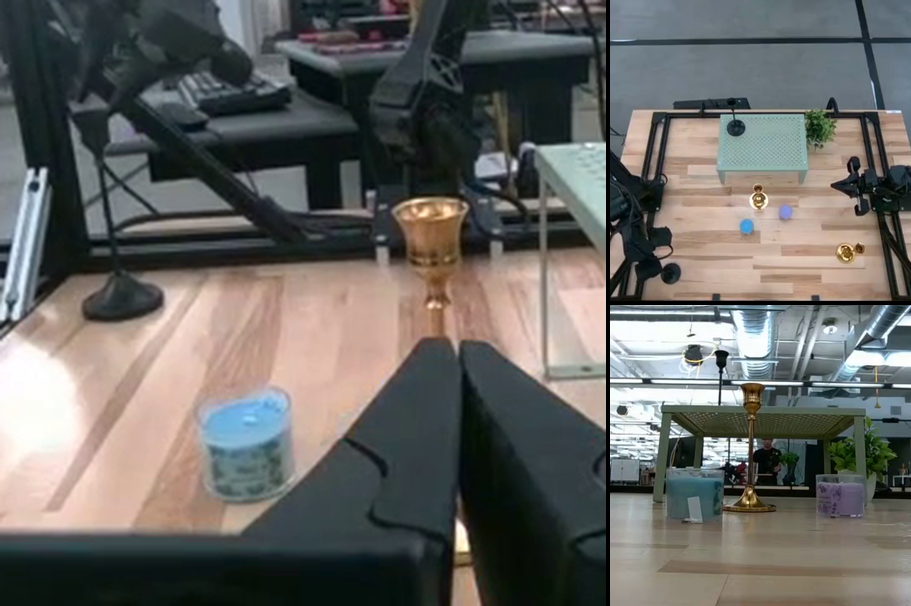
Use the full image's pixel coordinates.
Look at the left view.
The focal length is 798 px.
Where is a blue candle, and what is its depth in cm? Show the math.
Position in the image: (245, 445)
Opposite edges: (242, 395), (253, 501)
Apparent span = √((253 - 242)² + (501 - 395)²) = 107 px
Actual span ≈ 5.6 cm
Distance from the camera = focal length × actual span / apparent span = 798 × 5.6 / 107 = 41.8 cm
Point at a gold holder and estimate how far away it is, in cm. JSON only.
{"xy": [432, 242], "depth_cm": 33.1}
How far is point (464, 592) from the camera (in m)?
0.342
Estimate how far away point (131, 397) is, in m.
0.529
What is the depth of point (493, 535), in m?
0.079
